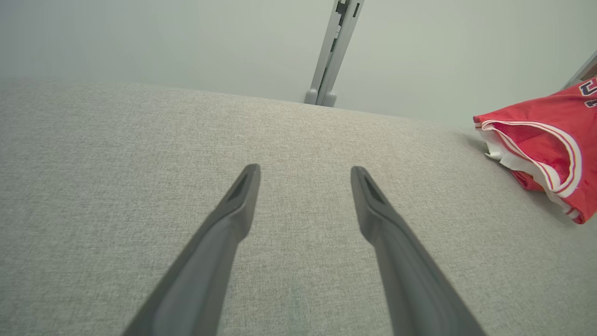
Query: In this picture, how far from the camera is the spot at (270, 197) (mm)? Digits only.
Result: 205
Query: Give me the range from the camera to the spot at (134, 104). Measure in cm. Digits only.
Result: 26.9
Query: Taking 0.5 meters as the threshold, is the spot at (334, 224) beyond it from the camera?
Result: no
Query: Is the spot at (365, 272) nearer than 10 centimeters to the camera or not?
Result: no
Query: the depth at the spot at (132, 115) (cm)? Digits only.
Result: 25.1
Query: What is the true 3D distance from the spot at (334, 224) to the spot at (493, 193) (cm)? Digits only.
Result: 25.4
